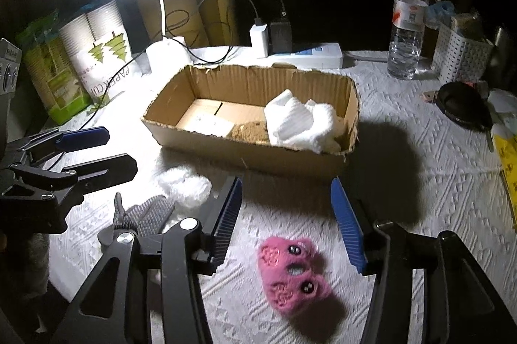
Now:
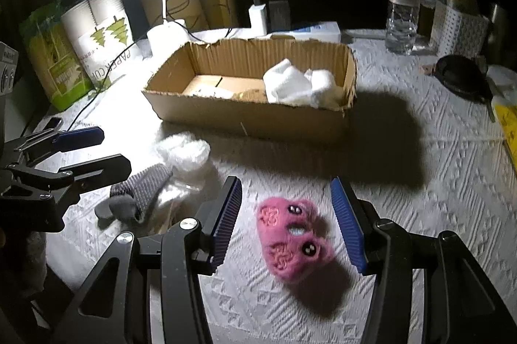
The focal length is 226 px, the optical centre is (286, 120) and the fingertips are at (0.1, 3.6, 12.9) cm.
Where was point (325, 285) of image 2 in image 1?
[321, 316]
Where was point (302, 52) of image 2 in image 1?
[304, 83]
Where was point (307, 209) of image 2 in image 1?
[306, 248]
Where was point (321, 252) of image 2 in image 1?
[318, 289]
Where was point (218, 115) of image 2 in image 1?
[219, 148]
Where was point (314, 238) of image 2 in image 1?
[312, 276]
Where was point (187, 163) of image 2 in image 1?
[189, 201]
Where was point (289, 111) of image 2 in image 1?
[291, 153]
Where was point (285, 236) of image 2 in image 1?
[285, 276]
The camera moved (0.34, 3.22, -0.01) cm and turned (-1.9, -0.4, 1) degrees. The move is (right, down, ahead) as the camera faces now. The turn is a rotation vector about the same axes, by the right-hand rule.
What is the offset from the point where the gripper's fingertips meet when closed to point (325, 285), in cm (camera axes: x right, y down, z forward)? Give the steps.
In image 1: (321, 316)
Lens distortion: too large to triangulate
Depth by eye: about 14.7 cm
Right of the camera: about 3.2 cm
Down from the camera: about 13.5 cm
From the fingertips = (right, down, depth) - fingertips = (3.2, 13.5, 14.7) - (0.1, 3.6, 12.9) = (3.1, 9.9, 1.8) cm
Is that point where the fingertips would close? no
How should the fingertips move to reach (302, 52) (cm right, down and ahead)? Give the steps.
In image 1: (304, 83)
Lens distortion: too large to triangulate
Depth by eye: about 30.3 cm
Right of the camera: about 2.2 cm
Down from the camera: about -9.5 cm
From the fingertips = (right, down, depth) - fingertips = (2.2, -9.5, 30.3) - (0.1, 3.6, 12.9) = (2.1, -13.1, 17.4) cm
Is that point where the fingertips would close? no
